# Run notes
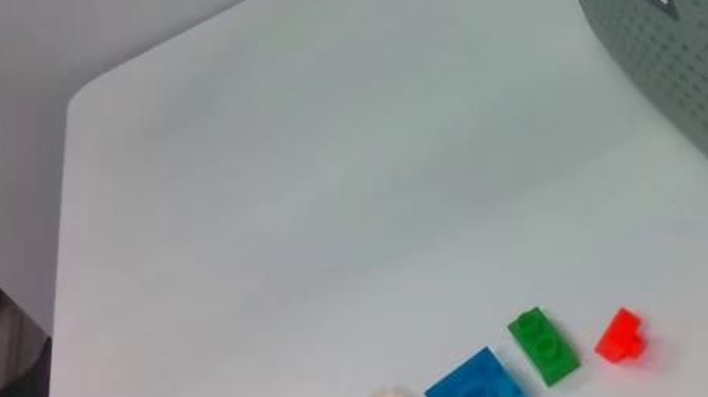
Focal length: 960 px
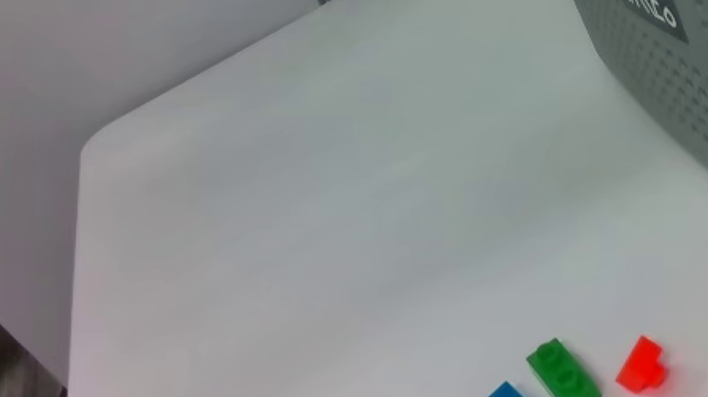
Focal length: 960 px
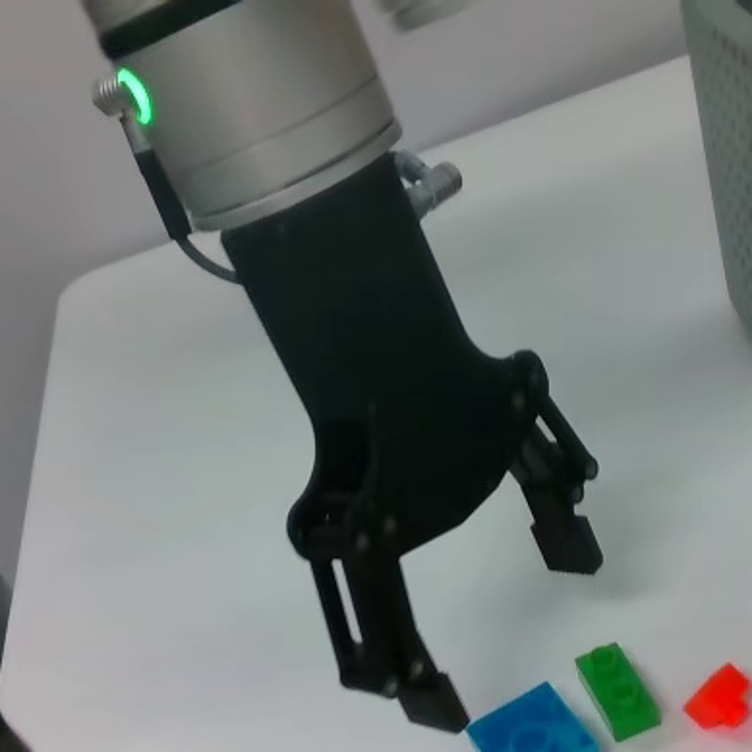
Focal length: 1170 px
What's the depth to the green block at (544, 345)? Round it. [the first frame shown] The distance from the camera to the green block at (544, 345) is 38 cm.
